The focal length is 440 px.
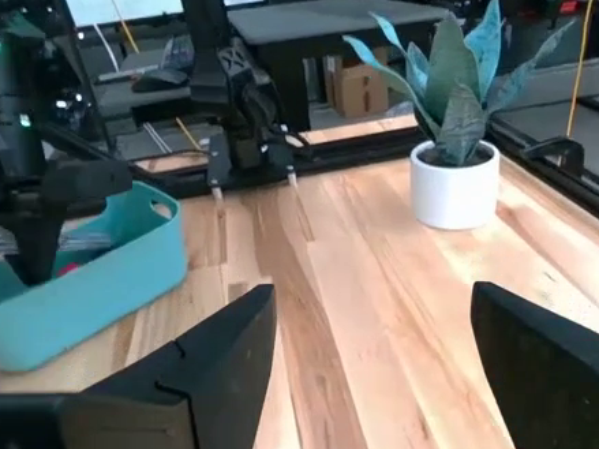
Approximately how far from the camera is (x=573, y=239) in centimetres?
43.2

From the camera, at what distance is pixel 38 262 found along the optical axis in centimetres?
38.0

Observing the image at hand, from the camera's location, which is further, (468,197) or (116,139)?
(116,139)

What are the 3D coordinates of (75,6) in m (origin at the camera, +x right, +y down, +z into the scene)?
(-1.277, -1.254, 2.637)

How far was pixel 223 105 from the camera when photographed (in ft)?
1.900

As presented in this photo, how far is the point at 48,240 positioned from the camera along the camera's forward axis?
1.229 feet

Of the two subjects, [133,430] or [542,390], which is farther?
[542,390]

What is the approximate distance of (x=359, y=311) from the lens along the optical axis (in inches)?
15.54

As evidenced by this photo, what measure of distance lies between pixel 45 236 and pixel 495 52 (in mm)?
458

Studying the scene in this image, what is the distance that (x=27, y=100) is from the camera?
1.124 ft

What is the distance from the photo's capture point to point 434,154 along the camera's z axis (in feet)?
1.611

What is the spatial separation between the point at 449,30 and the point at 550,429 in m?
0.340

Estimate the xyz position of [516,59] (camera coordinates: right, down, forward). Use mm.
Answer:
(1621, -1234, 3158)

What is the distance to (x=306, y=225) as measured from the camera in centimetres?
53.1

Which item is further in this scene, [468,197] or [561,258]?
[468,197]

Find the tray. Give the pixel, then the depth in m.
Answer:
[70, 292], 0.377 m

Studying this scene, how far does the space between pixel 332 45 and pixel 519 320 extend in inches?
37.46

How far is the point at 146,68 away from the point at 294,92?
1.152 feet
